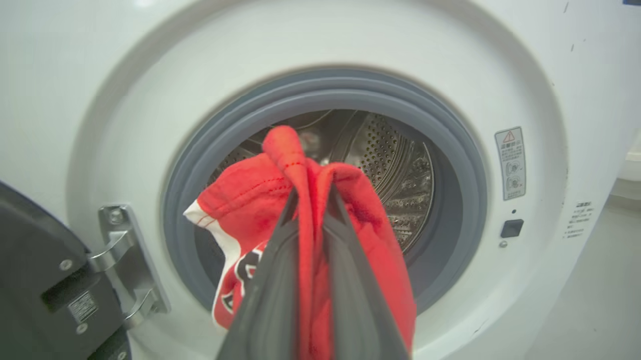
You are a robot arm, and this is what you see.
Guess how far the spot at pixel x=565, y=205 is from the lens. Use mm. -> approximately 247 mm
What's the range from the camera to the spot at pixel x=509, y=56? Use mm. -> approximately 193 mm
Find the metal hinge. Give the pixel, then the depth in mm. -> x=120, y=250, 225 mm
